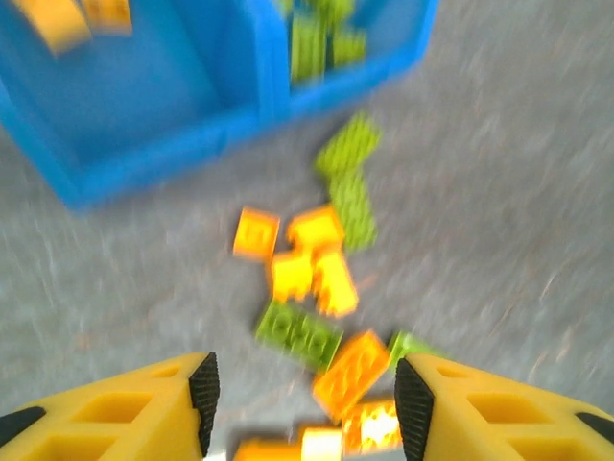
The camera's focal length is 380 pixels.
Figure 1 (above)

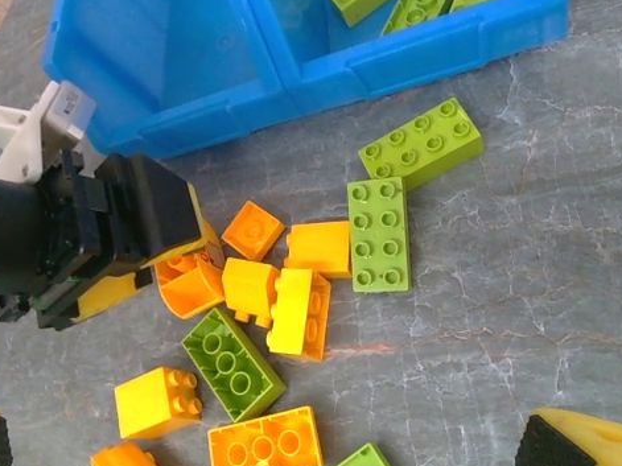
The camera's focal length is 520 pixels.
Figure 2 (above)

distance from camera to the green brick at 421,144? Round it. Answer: 12 in.
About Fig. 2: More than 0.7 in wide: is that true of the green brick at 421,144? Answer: Yep.
